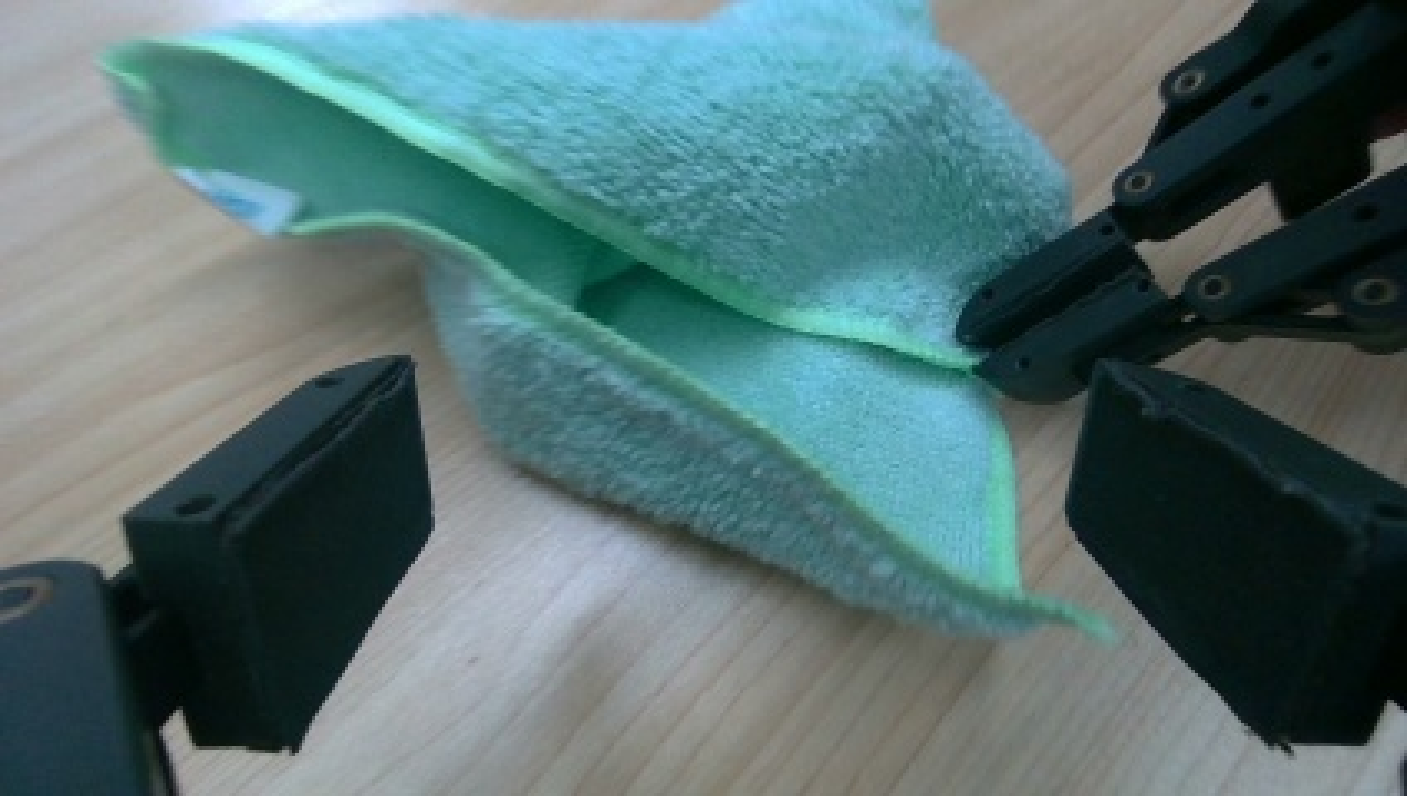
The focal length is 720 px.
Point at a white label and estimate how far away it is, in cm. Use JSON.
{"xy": [267, 207], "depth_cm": 16.2}
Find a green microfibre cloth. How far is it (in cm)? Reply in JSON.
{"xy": [711, 203], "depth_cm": 14.9}
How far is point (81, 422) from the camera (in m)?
0.177
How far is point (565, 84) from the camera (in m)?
0.142
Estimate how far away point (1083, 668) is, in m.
0.155
